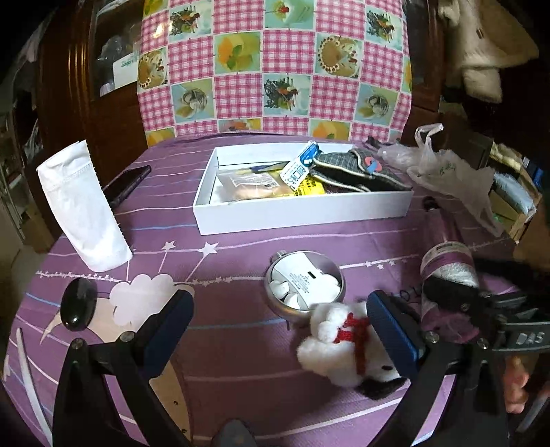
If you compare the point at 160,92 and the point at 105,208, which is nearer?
the point at 105,208

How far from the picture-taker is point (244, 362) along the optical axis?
0.12m

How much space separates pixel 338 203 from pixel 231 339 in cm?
17.0

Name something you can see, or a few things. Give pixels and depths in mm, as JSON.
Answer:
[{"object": "white plush toy", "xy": [340, 344], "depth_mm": 102}, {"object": "purple table", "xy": [240, 247], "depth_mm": 210}, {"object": "white box", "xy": [302, 213], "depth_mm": 224}, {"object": "round tin", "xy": [304, 287], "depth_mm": 152}]

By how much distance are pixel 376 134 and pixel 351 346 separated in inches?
23.78

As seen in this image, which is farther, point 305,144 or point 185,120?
point 185,120

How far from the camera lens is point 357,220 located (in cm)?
24.5

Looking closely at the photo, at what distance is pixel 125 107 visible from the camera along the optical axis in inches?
16.75

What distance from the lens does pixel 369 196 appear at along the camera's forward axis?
22.2 cm

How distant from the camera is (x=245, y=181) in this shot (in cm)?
21.6

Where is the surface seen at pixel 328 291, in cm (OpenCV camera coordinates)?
(3.6, 4.5, 14.8)

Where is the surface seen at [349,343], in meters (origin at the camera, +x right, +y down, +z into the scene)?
(0.039, 0.063, 0.101)

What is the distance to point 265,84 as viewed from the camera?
43.1cm

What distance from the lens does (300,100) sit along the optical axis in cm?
46.7

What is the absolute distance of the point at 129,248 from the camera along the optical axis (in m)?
0.19

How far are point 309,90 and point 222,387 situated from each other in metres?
0.58

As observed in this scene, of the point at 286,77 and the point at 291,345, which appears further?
the point at 286,77

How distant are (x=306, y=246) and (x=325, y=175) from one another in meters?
0.09
